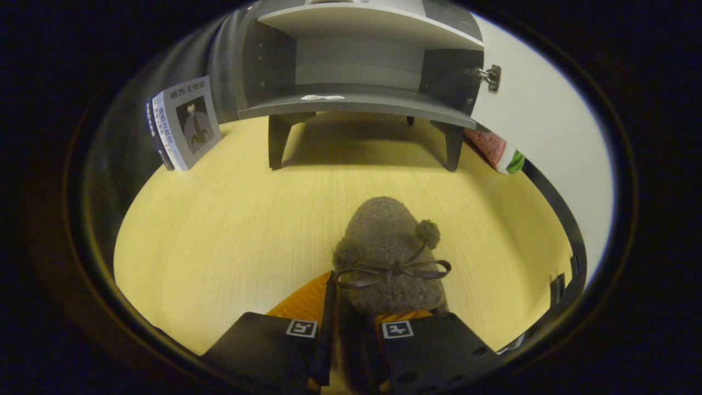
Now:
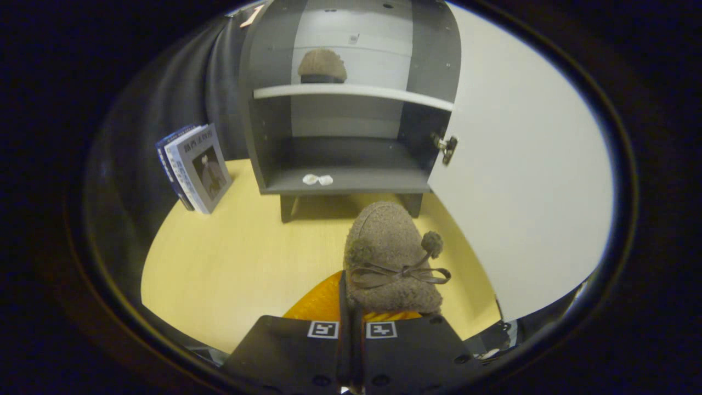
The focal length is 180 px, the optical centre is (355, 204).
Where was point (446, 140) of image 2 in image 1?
[487, 69]
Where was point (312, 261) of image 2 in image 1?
[307, 219]
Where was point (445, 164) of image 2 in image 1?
[493, 91]
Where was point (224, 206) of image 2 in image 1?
[206, 160]
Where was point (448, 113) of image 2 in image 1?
[480, 51]
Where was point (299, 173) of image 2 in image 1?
[297, 96]
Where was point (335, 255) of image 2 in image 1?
[343, 210]
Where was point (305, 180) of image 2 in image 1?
[304, 98]
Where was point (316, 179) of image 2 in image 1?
[321, 97]
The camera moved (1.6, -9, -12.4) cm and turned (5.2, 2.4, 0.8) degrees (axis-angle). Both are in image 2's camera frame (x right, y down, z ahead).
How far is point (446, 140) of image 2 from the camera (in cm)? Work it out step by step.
Same point in image 1: (487, 69)
Lens distortion: too large to triangulate
Depth ≈ 28.2 cm
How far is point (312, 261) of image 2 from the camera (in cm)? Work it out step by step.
Same point in image 1: (307, 219)
Lens distortion: too large to triangulate
Depth ≈ 33.6 cm
